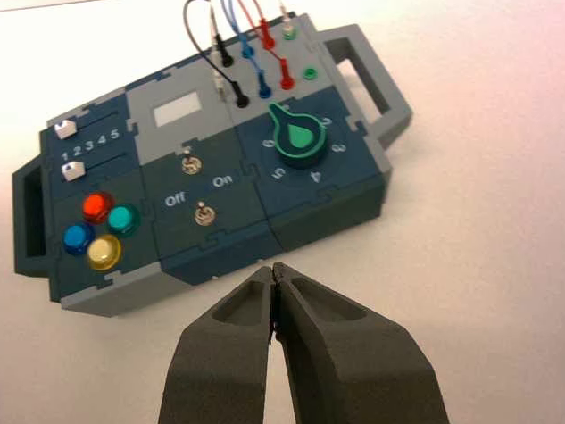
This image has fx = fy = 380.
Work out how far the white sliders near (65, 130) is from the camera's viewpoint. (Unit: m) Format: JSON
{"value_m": 0.379}
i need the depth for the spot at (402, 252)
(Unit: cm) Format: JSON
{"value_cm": 37.2}
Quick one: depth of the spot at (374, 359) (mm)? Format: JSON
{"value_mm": 75}
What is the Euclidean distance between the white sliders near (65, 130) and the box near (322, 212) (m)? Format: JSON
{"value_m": 0.281}
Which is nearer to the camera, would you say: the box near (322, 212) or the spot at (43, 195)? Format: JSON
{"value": "box near (322, 212)"}
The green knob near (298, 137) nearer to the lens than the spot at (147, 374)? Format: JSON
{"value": true}
